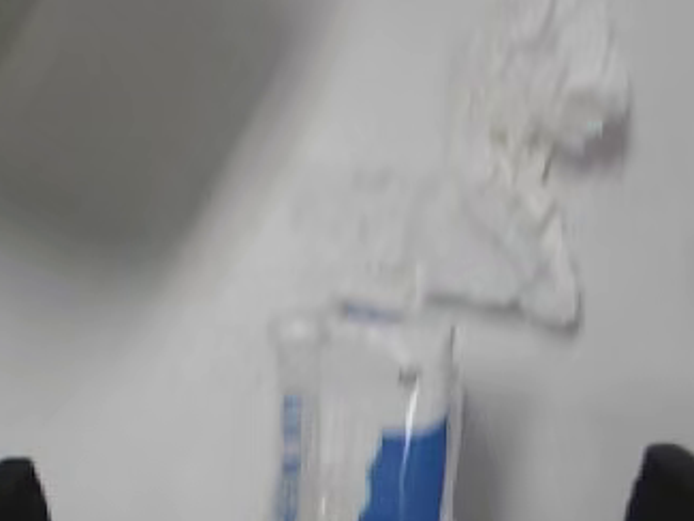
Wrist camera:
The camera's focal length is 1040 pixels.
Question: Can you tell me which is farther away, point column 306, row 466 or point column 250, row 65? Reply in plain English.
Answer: Point column 250, row 65 is more distant.

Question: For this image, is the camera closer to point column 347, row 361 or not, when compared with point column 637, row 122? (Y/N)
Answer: Y.

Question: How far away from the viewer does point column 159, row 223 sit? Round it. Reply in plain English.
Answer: It's 0.30 m away.

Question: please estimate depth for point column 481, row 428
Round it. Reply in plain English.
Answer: About 0.29 m.

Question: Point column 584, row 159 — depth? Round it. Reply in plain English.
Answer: Around 0.30 m.

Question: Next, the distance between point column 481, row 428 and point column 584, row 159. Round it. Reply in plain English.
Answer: Roughly 0.08 m.

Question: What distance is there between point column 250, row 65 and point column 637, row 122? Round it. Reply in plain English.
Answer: I get 0.11 m.

